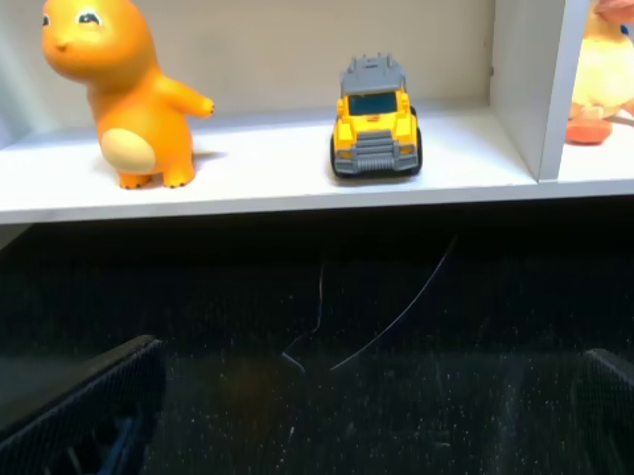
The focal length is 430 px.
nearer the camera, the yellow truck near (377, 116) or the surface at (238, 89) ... yellow truck near (377, 116)
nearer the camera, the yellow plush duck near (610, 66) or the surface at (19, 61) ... yellow plush duck near (610, 66)
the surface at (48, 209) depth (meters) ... 0.345
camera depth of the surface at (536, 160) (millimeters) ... 275
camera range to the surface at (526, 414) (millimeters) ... 236
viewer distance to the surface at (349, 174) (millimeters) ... 297
